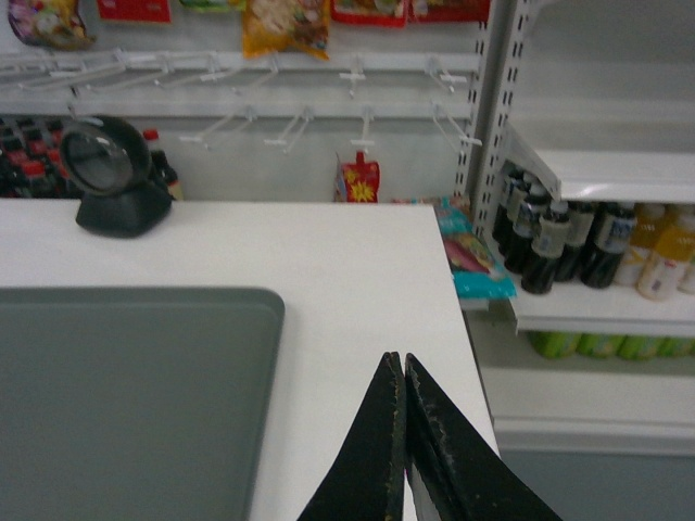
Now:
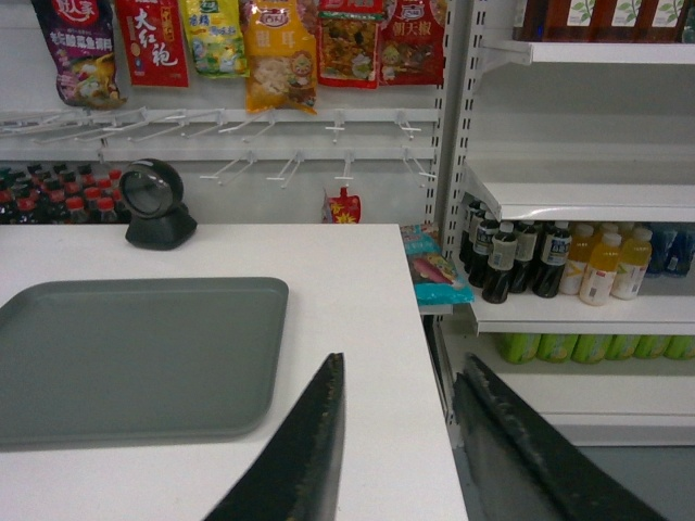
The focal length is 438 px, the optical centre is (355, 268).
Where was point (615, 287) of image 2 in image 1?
[684, 279]
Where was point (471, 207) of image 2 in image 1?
[512, 178]
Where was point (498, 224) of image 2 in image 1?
[550, 201]
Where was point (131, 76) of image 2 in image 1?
[99, 7]
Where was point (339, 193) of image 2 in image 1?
[355, 159]
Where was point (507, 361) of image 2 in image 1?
[542, 356]
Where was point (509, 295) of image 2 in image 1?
[554, 285]
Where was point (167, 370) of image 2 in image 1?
[97, 445]
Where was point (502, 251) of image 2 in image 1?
[551, 234]
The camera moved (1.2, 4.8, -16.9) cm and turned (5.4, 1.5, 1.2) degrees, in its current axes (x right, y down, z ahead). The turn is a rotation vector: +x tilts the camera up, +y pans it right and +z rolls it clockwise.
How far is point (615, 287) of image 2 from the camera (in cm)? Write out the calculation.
Match in image 1: (684, 279)
Lens distortion: small
With the camera's turn undone = (684, 279) rotated by (-5.4, -1.5, -1.2) degrees = (669, 313)
Disparity in x = 669 - 615 = 54 px
Pixels from centre = 669 - 355 = 314 px
Depth = (focal length · move right - pixels from centre · move ahead) / disparity = (438 · 1.2 - 314 · (-16.9)) / 54 = (525.6 - (-5306.6)) / 54 = 5832.2 / 54 = 108.0 cm
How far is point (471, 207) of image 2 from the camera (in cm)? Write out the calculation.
Match in image 1: (512, 178)
Lens distortion: small
With the camera's turn undone = (512, 178) rotated by (-5.4, -1.5, -1.2) degrees = (496, 218)
Disparity in x = 496 - 471 = 25 px
Pixels from centre = 496 - 355 = 141 px
Depth = (focal length · move right - pixels from centre · move ahead) / disparity = (438 · 1.2 - 141 · (-16.9)) / 25 = (525.6 - (-2382.9)) / 25 = 2908.5 / 25 = 116.3 cm
